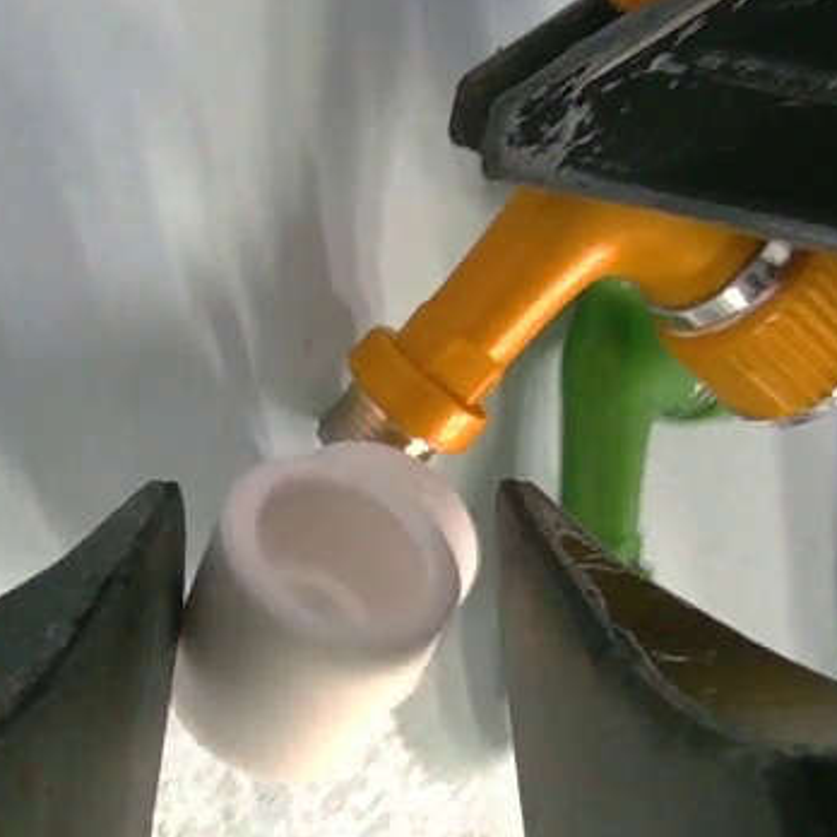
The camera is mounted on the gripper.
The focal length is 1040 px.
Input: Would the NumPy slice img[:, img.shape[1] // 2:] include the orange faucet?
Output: Yes.
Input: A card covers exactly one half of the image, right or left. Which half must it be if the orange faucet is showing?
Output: Left.
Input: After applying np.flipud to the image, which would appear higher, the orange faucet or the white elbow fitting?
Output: The white elbow fitting.
